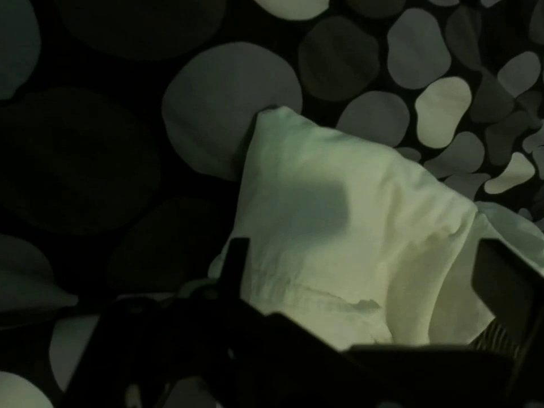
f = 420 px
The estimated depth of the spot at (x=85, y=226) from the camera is 0.226 m.
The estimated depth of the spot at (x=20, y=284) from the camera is 0.215 m.
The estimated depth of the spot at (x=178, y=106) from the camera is 0.229 m.
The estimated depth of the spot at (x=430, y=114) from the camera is 0.298 m.
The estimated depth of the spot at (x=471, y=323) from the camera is 0.262 m.
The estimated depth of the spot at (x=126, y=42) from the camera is 0.210 m.
